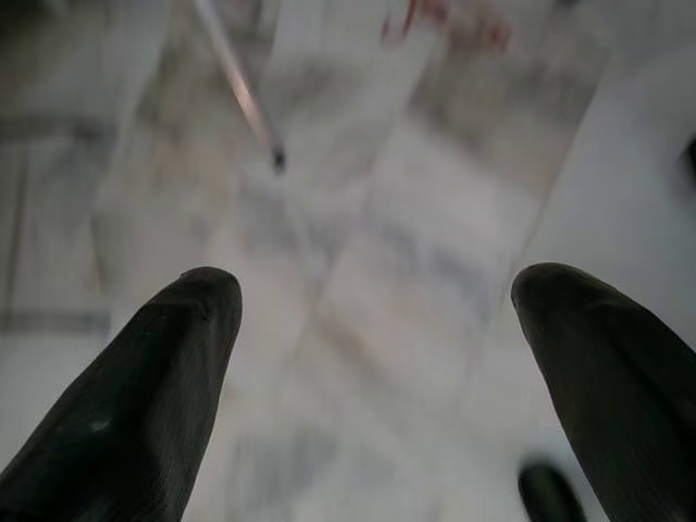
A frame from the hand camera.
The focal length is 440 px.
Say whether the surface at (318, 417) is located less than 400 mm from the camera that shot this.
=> nope
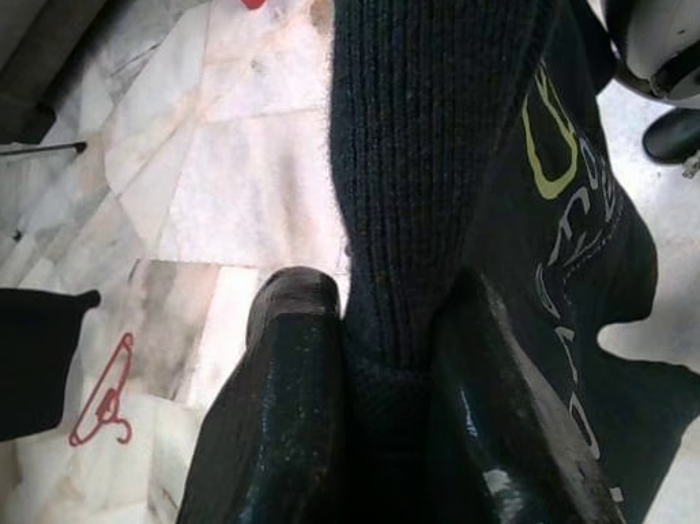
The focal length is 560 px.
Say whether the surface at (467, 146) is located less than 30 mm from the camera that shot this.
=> nope
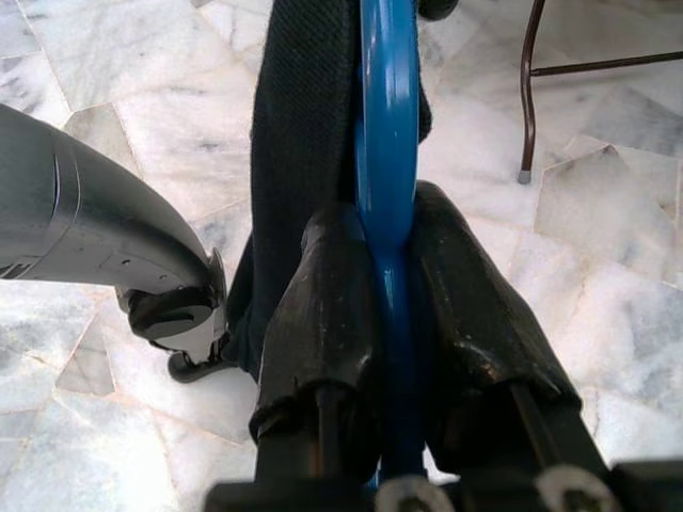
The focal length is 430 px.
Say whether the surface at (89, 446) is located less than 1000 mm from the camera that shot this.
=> yep
